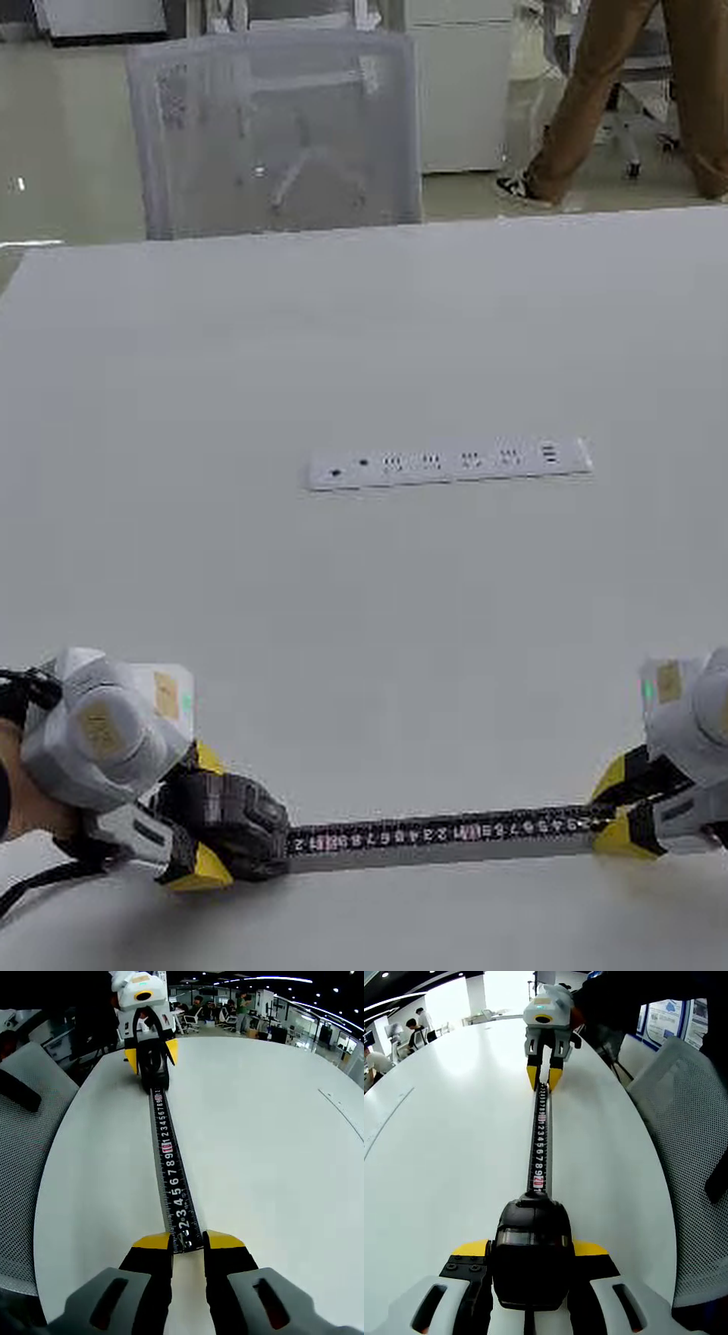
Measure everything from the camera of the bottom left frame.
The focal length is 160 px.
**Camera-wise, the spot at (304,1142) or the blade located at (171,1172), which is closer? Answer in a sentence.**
Pretty sure it's the blade located at (171,1172).

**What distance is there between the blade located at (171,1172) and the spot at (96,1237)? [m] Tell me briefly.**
Somewhere around 0.098 m.

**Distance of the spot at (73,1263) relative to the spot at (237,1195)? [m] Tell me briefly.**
Somewhere around 0.180 m.

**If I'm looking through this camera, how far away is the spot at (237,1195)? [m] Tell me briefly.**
About 0.143 m.

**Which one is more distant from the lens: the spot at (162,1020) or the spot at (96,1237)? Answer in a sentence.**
The spot at (162,1020) is further away.

